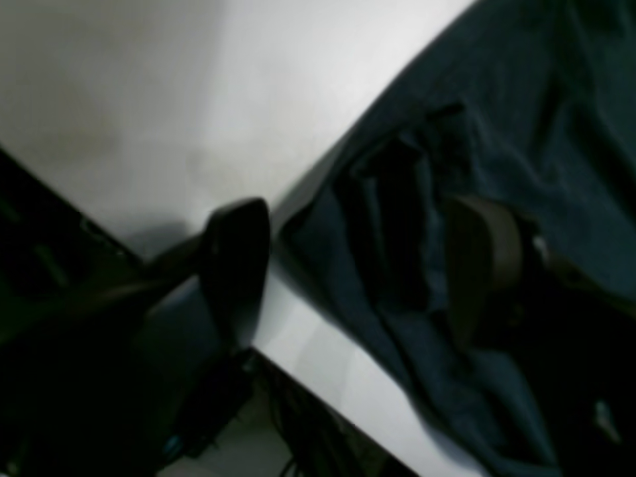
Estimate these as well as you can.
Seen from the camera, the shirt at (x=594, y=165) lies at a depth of 20.7 centimetres.
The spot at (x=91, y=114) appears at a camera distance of 12.6 centimetres.
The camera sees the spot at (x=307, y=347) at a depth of 17.0 centimetres.
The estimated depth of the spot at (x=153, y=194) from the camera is 13.6 centimetres.
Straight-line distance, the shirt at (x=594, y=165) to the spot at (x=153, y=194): 24.5 centimetres.
